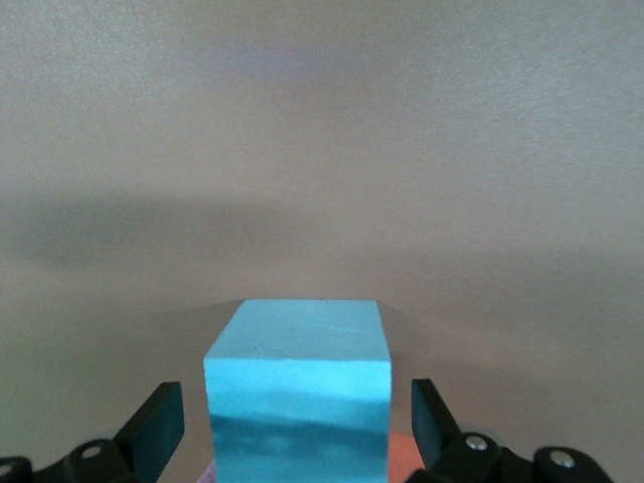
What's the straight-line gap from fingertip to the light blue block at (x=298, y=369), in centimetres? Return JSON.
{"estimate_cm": 4}

